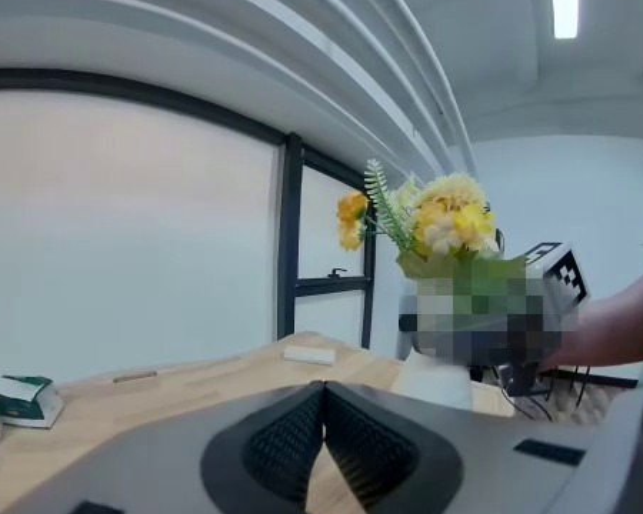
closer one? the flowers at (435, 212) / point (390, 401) It looks like point (390, 401) is nearer.
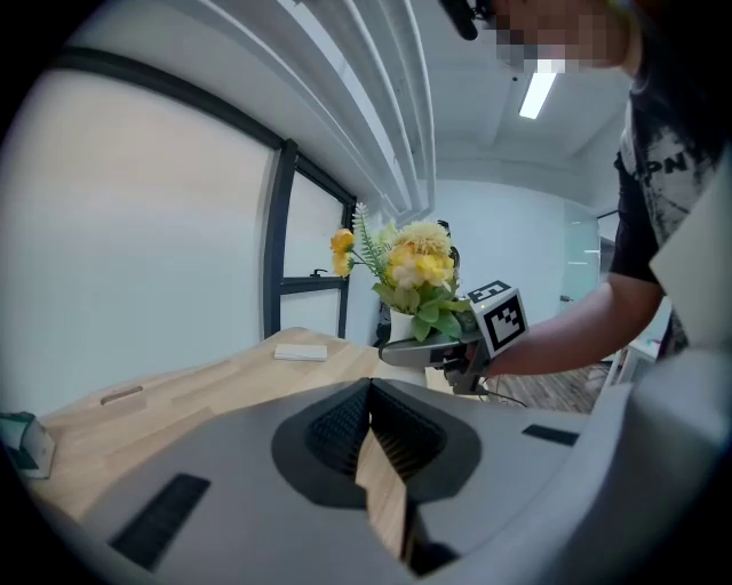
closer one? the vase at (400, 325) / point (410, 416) It looks like point (410, 416) is nearer.
